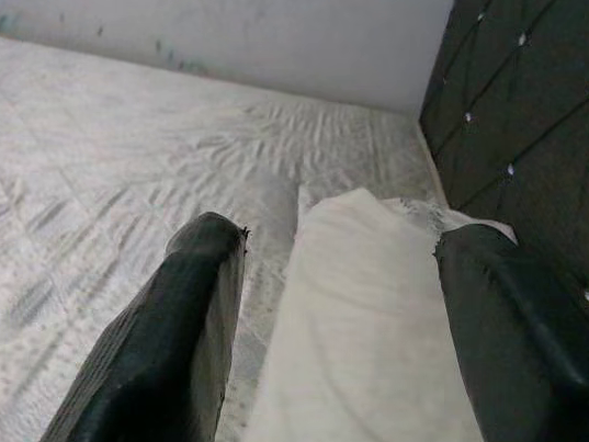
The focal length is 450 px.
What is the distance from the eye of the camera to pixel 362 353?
16.58 inches

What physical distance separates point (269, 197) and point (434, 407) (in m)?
0.586

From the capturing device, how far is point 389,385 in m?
0.390

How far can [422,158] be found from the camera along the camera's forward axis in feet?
3.762

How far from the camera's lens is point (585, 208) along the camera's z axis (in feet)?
1.724

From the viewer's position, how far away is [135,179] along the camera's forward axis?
877 millimetres

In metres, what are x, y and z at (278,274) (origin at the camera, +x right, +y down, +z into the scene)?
(-0.027, 0.086, 0.724)

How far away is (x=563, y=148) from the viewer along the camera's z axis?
0.589 m

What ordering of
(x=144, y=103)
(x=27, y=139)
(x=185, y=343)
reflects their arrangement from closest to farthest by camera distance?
(x=185, y=343)
(x=27, y=139)
(x=144, y=103)

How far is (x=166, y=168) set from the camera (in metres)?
0.925

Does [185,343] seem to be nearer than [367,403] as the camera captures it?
Yes

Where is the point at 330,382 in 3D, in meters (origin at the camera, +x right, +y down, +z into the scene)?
(0.033, 0.145, 0.405)

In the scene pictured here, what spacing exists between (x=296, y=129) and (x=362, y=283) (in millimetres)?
746

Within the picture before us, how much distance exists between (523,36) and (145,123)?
82.5 cm

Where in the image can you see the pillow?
[359, 332]

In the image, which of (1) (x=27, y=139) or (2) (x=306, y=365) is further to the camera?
(1) (x=27, y=139)

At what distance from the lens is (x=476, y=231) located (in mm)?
96

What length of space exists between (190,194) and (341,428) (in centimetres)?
59.3
